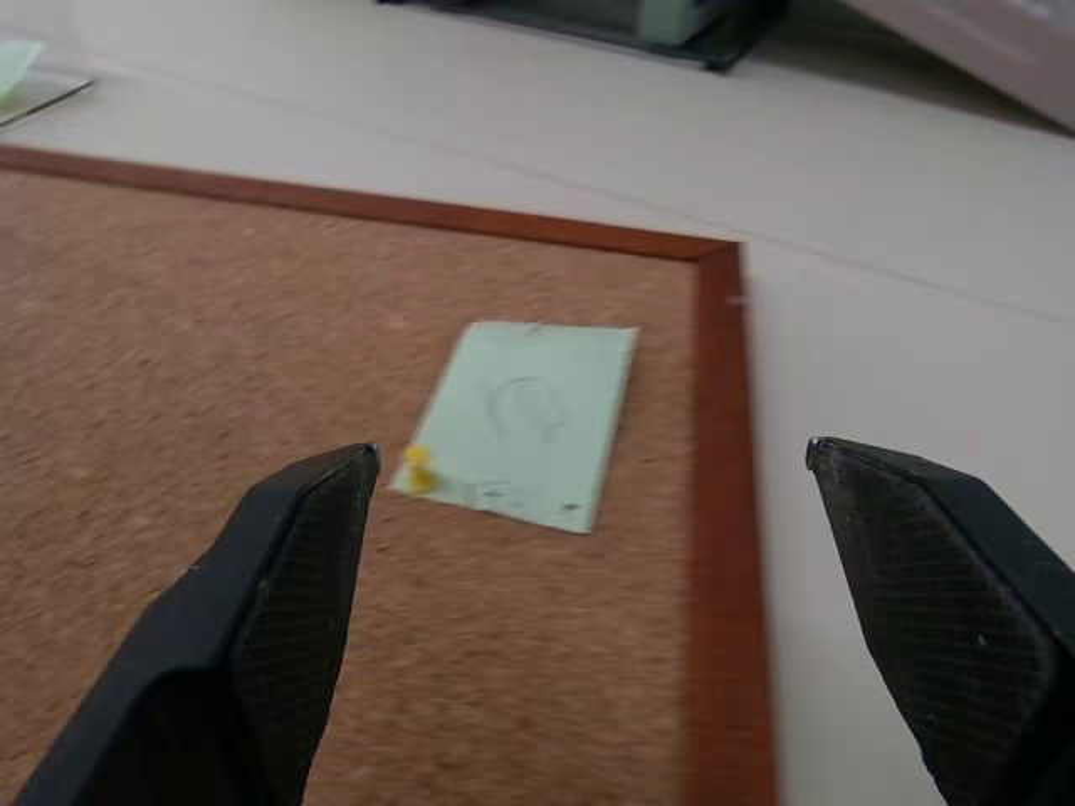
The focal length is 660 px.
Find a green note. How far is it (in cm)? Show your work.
Location: (516, 429)
Endpoints: (438, 393), (613, 433)
Size in pixels = sqrt((613 - 438)**2 + (433 - 393)**2) = 180 px
Physical size ~ 5.0 cm
Depth = focal length * physical size / size in pixels = 660 * 5.0 / 180 = 18.3 cm
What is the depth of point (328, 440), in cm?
17.3
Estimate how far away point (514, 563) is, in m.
0.149
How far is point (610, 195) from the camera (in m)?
0.298
